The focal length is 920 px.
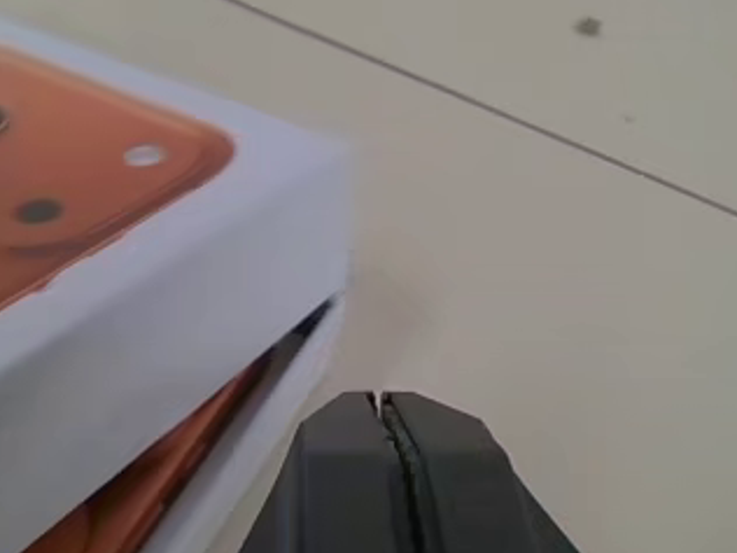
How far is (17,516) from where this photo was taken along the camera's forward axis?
4.25 inches

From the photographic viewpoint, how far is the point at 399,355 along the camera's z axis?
177mm

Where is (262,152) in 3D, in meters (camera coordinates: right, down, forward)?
(-0.017, -0.020, 0.148)

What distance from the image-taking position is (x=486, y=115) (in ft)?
0.779

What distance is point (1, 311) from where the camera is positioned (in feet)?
0.358

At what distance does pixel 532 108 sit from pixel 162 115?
0.385 ft

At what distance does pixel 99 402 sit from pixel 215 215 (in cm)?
3.2

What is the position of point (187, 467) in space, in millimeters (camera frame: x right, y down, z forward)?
(-27, 28, 132)

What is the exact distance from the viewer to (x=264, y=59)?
0.789 feet

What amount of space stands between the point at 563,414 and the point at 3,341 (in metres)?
0.107

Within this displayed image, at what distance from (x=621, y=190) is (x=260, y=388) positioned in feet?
0.389

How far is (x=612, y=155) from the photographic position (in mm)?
235

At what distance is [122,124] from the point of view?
0.152 metres

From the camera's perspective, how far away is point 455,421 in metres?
0.084

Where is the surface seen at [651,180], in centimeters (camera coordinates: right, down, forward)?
(6.8, -2.3, 23.0)

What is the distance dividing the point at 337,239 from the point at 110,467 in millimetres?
57

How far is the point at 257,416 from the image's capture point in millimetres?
140
